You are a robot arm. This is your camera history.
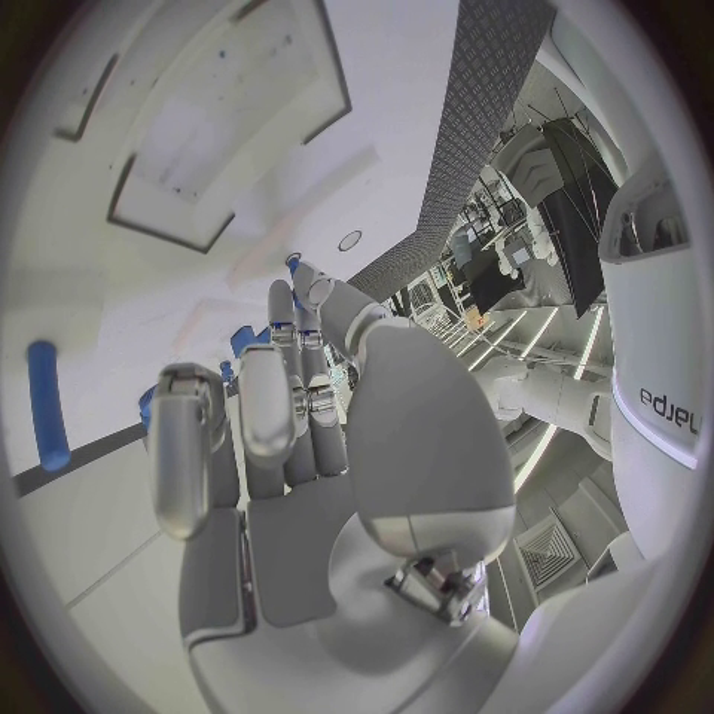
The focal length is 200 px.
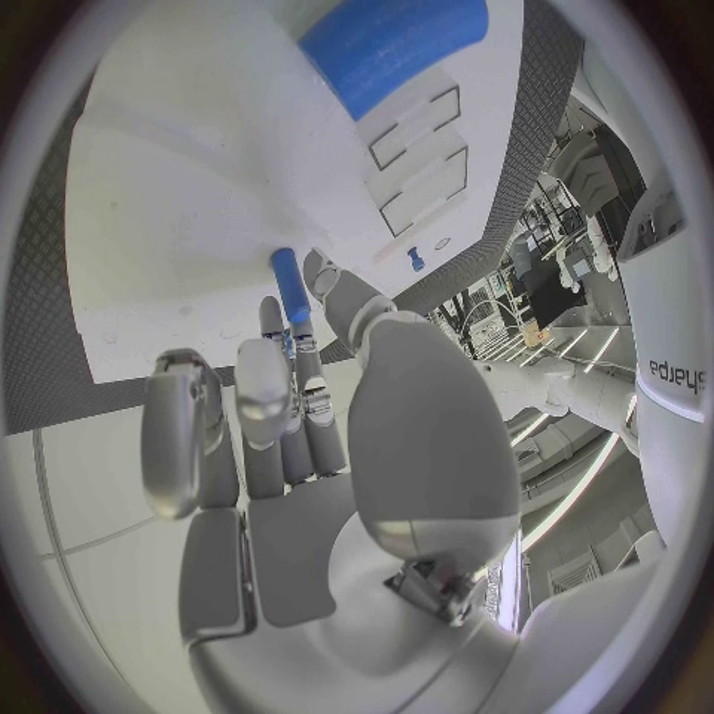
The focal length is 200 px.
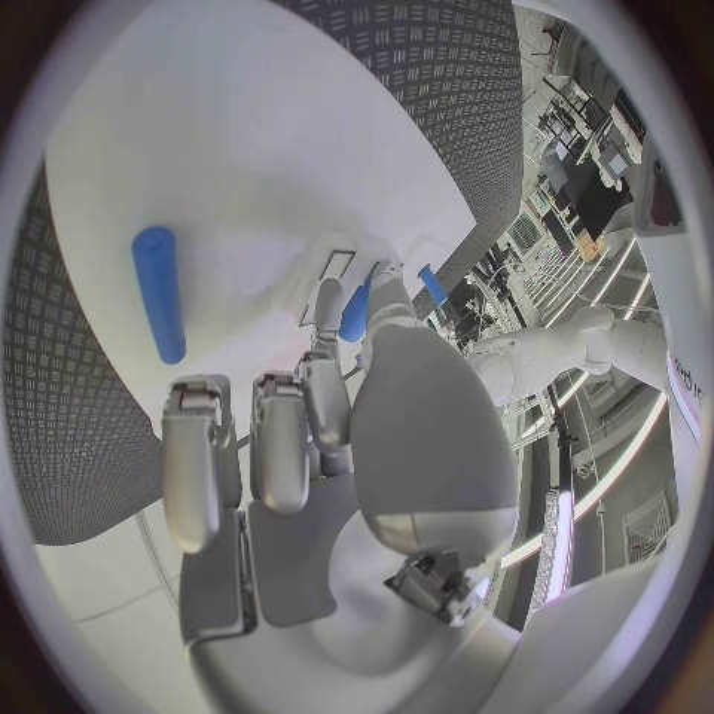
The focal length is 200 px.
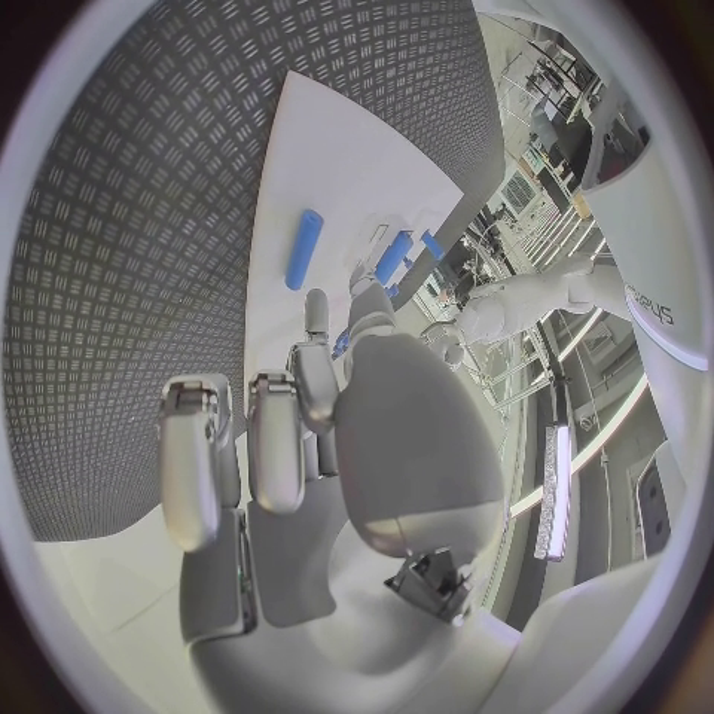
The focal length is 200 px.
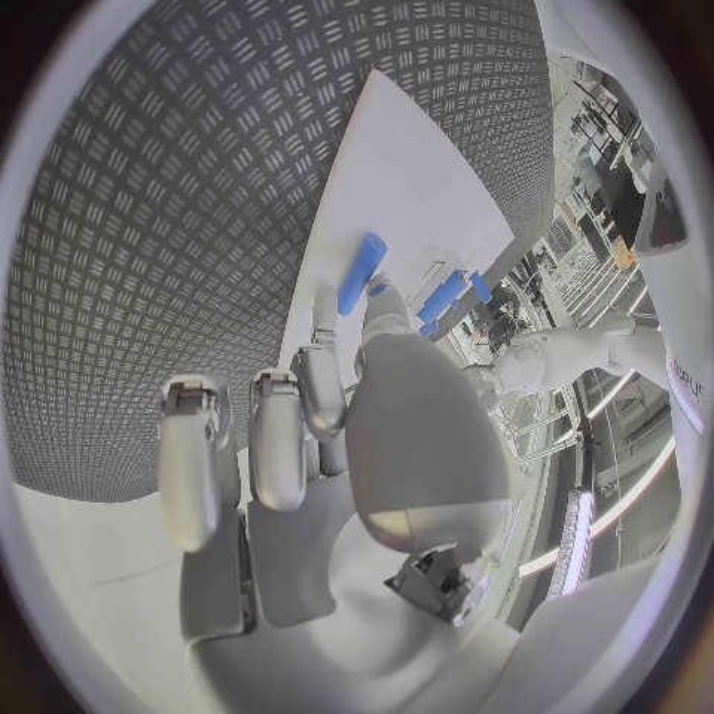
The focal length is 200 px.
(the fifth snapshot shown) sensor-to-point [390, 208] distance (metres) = 0.106
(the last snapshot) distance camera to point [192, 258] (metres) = 0.068
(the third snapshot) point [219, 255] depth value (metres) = 0.071
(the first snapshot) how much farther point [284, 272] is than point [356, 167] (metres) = 0.048
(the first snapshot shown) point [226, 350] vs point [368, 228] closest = point [368, 228]
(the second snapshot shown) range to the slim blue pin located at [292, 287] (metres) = 0.117
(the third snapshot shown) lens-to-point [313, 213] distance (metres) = 0.087
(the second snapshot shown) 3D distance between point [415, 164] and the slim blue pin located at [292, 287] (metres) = 0.098
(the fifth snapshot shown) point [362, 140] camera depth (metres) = 0.068
